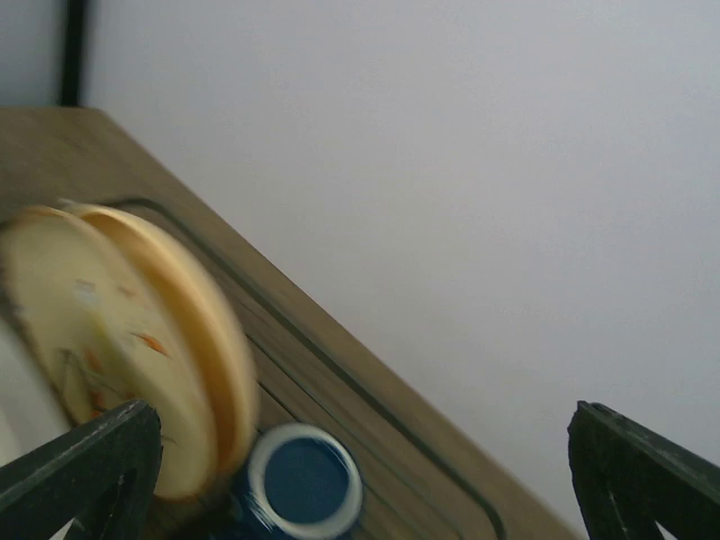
When the spot at pixel x=59, y=53 and the orange plate seen at x=125, y=338 are compared by distance to the camera, the closer is the orange plate seen at x=125, y=338.
The spot at pixel x=69, y=360 and the spot at pixel x=381, y=27 differ in depth, and the closer of them is the spot at pixel x=69, y=360.
Between the mug seen at x=302, y=483 and the orange plate seen at x=125, y=338, the distance is 0.137 m.
Between the mug seen at x=302, y=483 and the spot at pixel x=451, y=113, the nearer to the camera turns out to be the mug seen at x=302, y=483.
Measured from the camera, the spot at pixel x=705, y=152 is 0.325 m away.
Comparing how far the spot at pixel x=695, y=174 and the spot at pixel x=461, y=514 are from the camera, the nearer is the spot at pixel x=695, y=174.
The vector from the spot at pixel x=69, y=360 to the spot at pixel x=59, y=53 has a length of 0.597 m.
